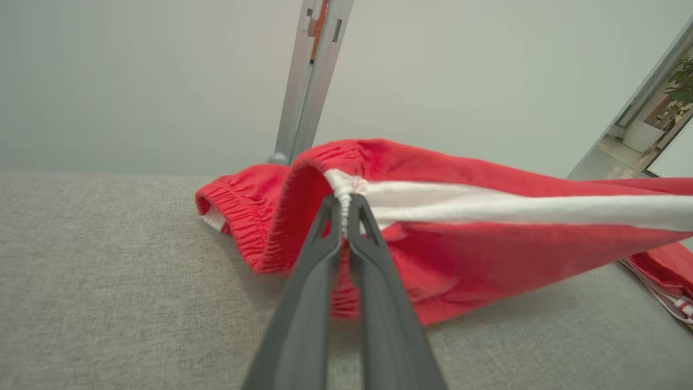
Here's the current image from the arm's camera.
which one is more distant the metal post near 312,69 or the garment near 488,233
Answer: the metal post
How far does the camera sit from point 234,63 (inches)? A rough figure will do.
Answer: about 17 inches
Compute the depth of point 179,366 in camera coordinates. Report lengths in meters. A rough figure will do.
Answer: about 0.12 meters
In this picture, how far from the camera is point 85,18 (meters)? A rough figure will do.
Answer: about 0.34 meters
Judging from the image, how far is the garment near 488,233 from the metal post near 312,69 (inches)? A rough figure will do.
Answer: about 18 inches
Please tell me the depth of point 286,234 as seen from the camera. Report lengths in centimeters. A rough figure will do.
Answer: about 14 centimeters
